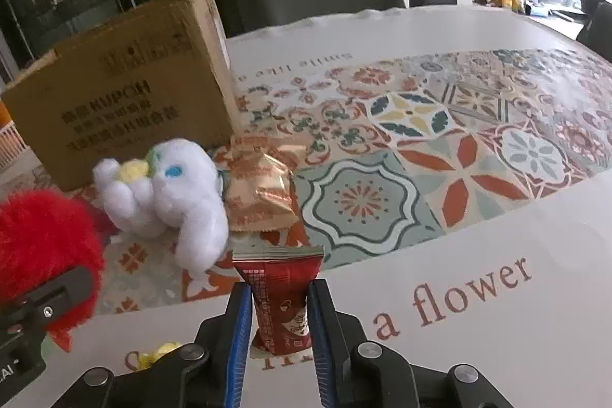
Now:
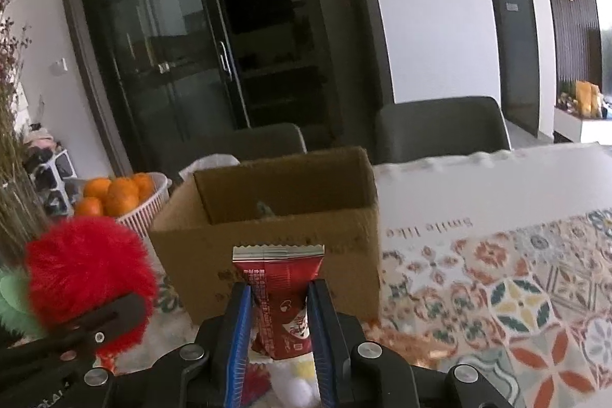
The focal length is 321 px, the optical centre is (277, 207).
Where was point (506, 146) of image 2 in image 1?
[400, 6]
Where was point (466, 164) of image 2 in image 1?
[353, 19]
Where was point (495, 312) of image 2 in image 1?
[376, 120]
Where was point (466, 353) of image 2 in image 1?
[341, 157]
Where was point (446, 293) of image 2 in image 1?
[316, 109]
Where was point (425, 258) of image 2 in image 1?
[294, 86]
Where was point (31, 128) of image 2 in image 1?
out of view
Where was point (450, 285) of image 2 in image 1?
[320, 102]
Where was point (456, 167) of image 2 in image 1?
[341, 22]
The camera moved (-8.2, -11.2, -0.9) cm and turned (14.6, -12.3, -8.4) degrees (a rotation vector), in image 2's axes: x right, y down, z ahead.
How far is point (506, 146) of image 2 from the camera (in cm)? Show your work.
Same point in image 1: (400, 6)
Lens distortion: too large to triangulate
Depth ≈ 66.5 cm
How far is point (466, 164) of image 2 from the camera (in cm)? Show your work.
Same point in image 1: (353, 19)
Lens distortion: too large to triangulate
Depth ≈ 60.1 cm
